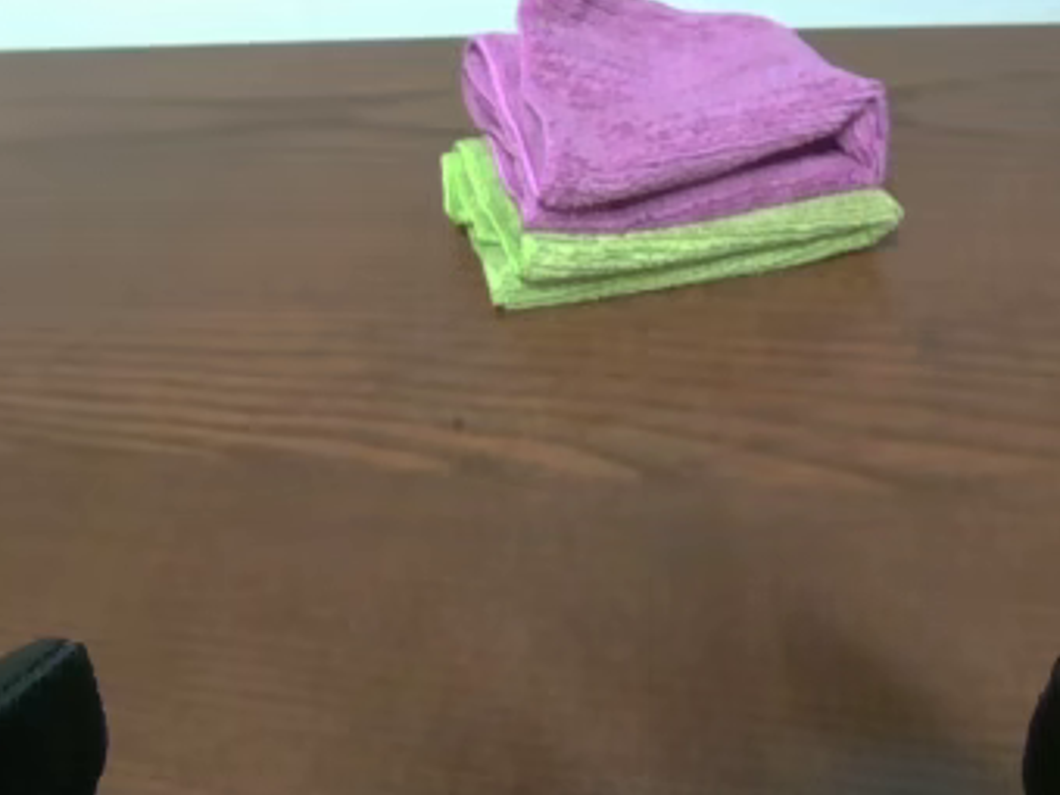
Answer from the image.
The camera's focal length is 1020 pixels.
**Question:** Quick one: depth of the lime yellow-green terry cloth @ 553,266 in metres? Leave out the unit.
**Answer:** 0.370

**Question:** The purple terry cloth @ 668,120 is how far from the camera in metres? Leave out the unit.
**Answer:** 0.368

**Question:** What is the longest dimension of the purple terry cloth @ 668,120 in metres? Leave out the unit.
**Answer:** 0.159

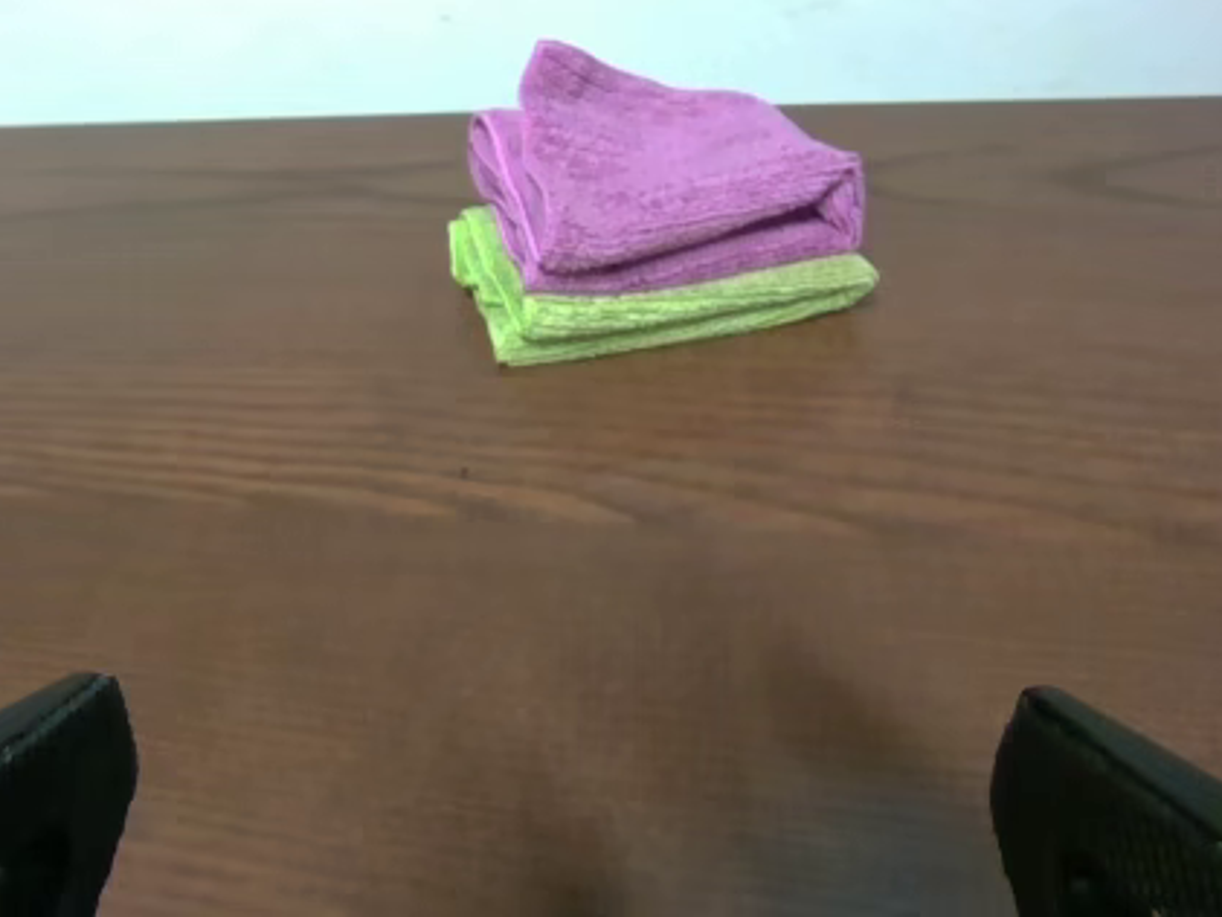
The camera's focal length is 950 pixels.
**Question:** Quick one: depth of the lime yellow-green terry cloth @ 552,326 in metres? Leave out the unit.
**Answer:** 0.370

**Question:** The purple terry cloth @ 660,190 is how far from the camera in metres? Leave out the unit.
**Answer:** 0.368

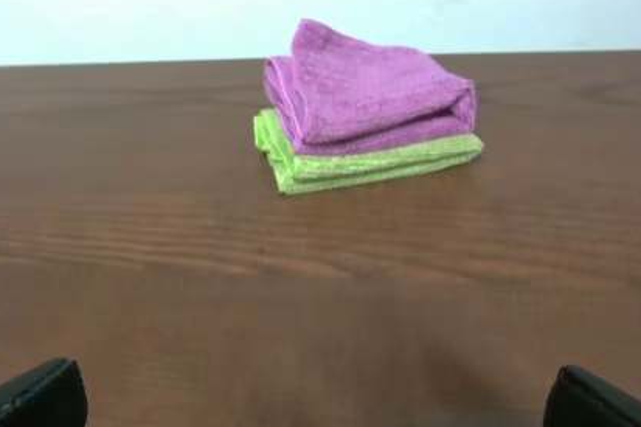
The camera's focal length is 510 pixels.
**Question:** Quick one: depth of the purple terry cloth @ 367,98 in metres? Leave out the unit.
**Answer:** 0.369

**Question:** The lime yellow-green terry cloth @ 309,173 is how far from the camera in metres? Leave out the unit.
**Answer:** 0.371

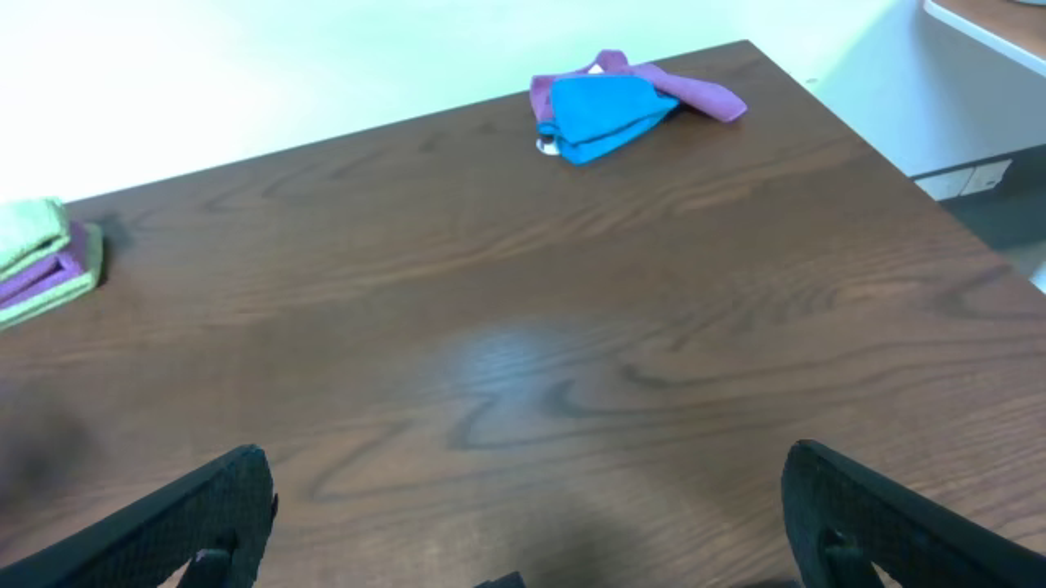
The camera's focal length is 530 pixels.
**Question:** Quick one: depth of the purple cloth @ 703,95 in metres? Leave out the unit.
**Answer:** 0.706

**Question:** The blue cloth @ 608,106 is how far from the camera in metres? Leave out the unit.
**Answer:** 0.695

